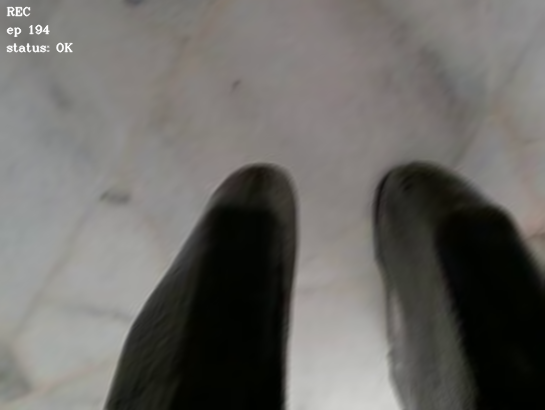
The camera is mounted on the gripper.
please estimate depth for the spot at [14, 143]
28.7 in.
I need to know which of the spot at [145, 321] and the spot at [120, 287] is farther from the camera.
The spot at [120, 287].
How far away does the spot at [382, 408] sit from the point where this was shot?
26.7 in.
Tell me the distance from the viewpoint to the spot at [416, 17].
25.9 in.
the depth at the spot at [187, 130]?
27.4 in.
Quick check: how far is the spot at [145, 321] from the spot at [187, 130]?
24.8 in.
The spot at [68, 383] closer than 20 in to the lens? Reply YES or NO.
NO.
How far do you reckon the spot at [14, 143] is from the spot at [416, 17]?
18.8 in.
